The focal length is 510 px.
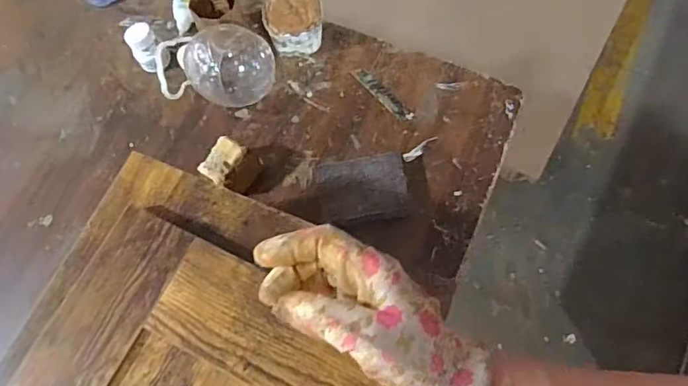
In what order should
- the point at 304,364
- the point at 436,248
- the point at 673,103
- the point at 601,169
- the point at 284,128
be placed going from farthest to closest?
the point at 673,103 → the point at 601,169 → the point at 284,128 → the point at 436,248 → the point at 304,364

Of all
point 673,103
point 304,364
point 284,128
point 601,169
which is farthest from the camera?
point 673,103

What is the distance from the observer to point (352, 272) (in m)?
0.286

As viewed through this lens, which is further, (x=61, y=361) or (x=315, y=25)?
(x=315, y=25)

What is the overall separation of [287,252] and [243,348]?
0.084 meters

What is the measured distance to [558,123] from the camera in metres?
1.339

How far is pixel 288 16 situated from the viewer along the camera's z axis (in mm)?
614

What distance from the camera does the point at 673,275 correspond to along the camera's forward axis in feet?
4.477

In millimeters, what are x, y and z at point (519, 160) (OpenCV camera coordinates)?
(474, -87, 1363)

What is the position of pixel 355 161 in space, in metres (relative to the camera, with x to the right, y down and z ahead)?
(0.013, -0.036, 0.573)

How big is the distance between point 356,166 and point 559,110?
96.8cm

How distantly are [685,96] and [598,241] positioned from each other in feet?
1.902

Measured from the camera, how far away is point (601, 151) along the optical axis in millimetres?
1421

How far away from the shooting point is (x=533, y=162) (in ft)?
4.461

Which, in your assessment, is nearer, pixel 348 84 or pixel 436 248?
pixel 436 248

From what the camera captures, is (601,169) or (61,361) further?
(601,169)

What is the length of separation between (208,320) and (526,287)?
1122 millimetres

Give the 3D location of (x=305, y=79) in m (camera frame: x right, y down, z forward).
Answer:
(-0.048, -0.144, 0.640)

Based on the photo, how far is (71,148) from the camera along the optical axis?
0.618m

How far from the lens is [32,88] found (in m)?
0.654

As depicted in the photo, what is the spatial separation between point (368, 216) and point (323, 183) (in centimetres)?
6.4

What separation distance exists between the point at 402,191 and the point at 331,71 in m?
0.192

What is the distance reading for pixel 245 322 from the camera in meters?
0.343
